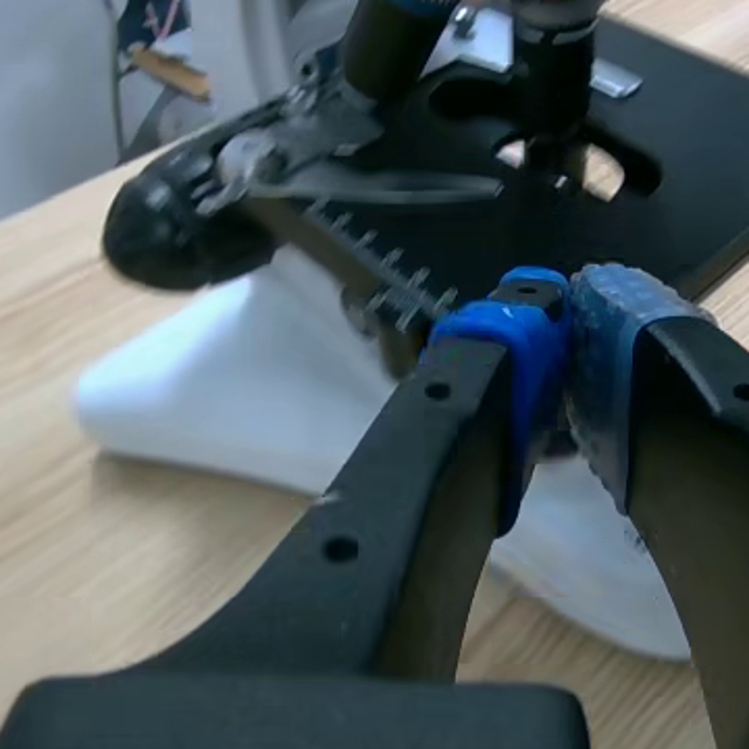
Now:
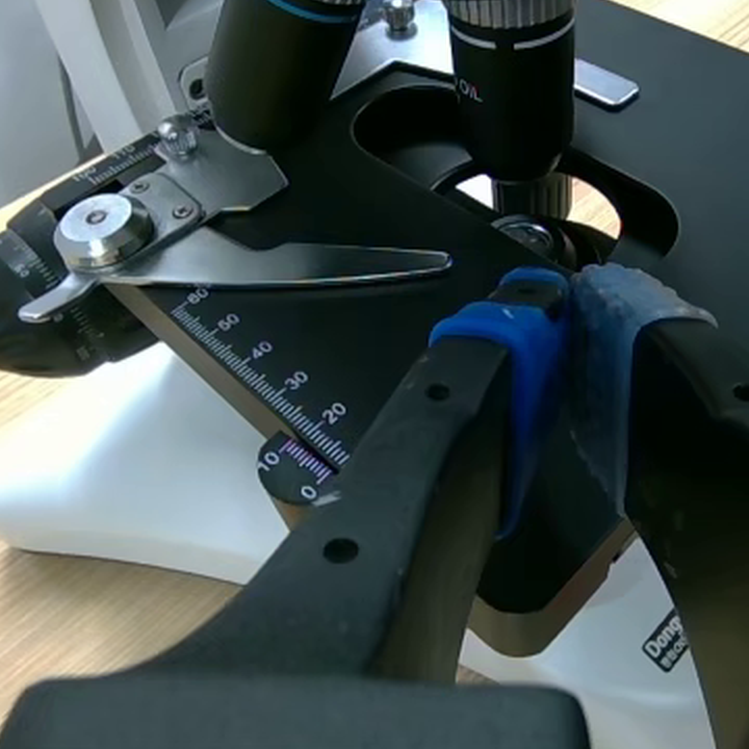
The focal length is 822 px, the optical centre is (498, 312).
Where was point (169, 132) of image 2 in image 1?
[297, 93]
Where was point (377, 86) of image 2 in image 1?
[445, 73]
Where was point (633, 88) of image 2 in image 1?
[638, 81]
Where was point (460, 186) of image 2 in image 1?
[504, 149]
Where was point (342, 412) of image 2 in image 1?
[428, 273]
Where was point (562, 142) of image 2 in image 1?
[582, 111]
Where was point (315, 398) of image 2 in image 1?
[408, 267]
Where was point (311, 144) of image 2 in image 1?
[399, 109]
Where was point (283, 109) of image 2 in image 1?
[388, 78]
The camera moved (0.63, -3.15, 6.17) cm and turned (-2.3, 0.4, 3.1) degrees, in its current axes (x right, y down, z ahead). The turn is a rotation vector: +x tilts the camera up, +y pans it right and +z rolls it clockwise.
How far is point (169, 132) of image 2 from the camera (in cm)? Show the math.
Match in image 1: (297, 93)
Lens distortion: small
With the camera's turn undone = (297, 93) rotated by (2.3, -0.4, -3.1) degrees = (276, 68)
Disparity in x = 276 − 169 = 107 px
Pixels from centre = 276 − 498 = -222 px
Depth = (focal length × move right − pixels from centre × move ahead) ÷ disparity = (822 × 0.63 − (-222) × 6.17) ÷ 107 = (517.86 − (-1369.74)) ÷ 107 = 1887.6 ÷ 107 = 17.6 cm
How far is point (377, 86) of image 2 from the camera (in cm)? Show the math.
Match in image 1: (445, 73)
Lens distortion: small
With the camera's turn undone = (445, 73) rotated by (2.3, -0.4, -3.1) degrees = (425, 40)
Disparity in x = 425 − 377 = 48 px
Pixels from centre = 425 − 498 = -73 px
Depth = (focal length × move right − pixels from centre × move ahead) ÷ disparity = (822 × 0.63 − (-73) × 6.17) ÷ 48 = (517.86 − (-450.41)) ÷ 48 = 968.27 ÷ 48 = 20.2 cm
